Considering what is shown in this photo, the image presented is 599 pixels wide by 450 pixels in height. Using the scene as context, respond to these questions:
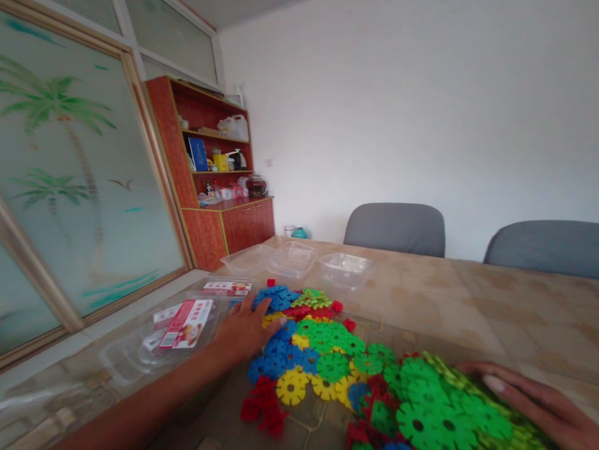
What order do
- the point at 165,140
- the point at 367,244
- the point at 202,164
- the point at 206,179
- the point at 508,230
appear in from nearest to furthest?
the point at 508,230 → the point at 367,244 → the point at 165,140 → the point at 202,164 → the point at 206,179

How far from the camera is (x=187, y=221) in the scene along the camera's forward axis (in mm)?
1526

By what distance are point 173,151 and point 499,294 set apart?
5.787 ft

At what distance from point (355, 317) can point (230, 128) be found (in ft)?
6.428

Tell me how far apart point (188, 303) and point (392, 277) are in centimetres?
51.2

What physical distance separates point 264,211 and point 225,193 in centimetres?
42.8

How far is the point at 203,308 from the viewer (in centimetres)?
39.2

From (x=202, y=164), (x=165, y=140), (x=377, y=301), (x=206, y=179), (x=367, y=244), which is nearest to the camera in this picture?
(x=377, y=301)

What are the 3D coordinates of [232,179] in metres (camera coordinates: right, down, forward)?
(-0.680, -0.603, 1.922)

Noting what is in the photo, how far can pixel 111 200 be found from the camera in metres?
1.099

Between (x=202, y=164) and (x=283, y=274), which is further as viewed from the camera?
(x=202, y=164)

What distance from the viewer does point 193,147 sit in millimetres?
1341

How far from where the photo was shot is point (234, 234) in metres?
1.549

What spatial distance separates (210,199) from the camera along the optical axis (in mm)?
1613

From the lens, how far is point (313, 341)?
1.094 feet

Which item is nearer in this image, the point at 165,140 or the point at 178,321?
the point at 178,321

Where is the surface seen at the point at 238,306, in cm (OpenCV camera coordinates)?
(-11.8, 20.5, 37.2)

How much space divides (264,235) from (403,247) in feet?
4.394

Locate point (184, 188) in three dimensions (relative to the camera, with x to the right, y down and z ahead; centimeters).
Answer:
(-84.1, -35.0, 137.1)

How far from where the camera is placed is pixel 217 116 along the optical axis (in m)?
1.608

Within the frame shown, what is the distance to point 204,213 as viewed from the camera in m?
1.420

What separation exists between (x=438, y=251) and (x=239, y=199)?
1.709m

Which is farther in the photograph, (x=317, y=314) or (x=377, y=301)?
(x=377, y=301)
